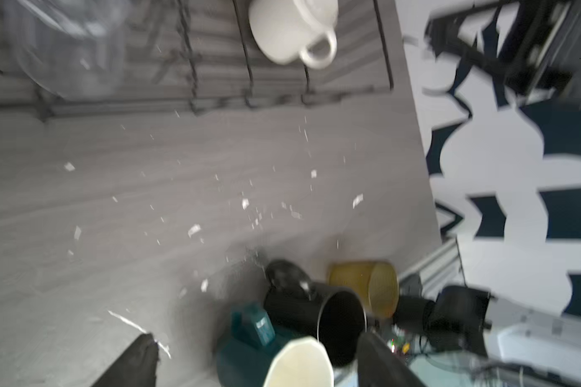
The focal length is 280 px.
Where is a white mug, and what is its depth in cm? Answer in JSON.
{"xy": [295, 5], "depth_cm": 30.4}
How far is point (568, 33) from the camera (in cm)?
16.4
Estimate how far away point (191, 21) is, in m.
0.34
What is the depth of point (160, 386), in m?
0.28
